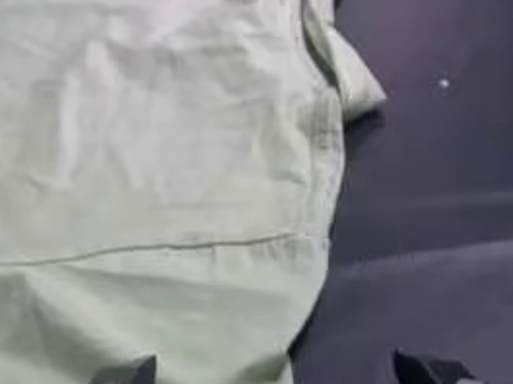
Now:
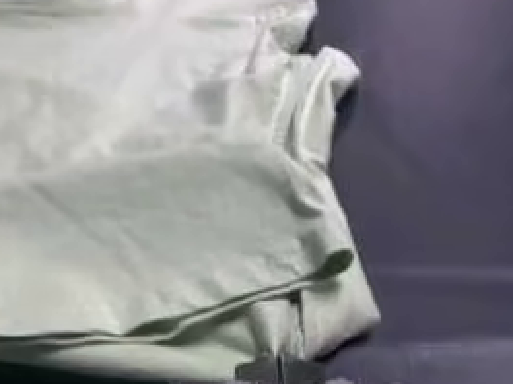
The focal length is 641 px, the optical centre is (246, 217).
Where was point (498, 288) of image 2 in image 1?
[418, 215]
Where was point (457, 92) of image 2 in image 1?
[380, 55]
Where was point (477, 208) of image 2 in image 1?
[399, 152]
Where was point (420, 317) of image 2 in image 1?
[352, 247]
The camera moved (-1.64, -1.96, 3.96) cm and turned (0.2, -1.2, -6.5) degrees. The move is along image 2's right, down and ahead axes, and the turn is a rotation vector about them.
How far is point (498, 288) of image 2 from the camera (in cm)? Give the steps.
Match in image 1: (418, 215)
Lens distortion: small
Without the rotation = (418, 215) rotated by (-0.2, 1.2, 6.5) degrees = (431, 238)
Disparity in x = 431 - 498 = -67 px
Pixels from centre = 431 - 246 = 185 px
Depth = (focal length * move right - pixels from centre * move ahead) / disparity = (641 * (-1.64) - 185 * 3.96) / (-67) = (-1051.24 - 732.6) / (-67) = -1783.84 / (-67) = 26.6 cm
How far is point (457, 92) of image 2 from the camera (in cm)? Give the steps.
Match in image 1: (380, 55)
Lens distortion: small
Without the rotation = (380, 55) rotated by (-0.2, 1.2, 6.5) degrees = (411, 74)
Disparity in x = 411 - 457 = -46 px
Pixels from centre = 411 - 246 = 165 px
Depth = (focal length * move right - pixels from centre * move ahead) / disparity = (641 * (-1.64) - 165 * 3.96) / (-46) = (-1051.24 - 653.4) / (-46) = -1704.64 / (-46) = 37.1 cm
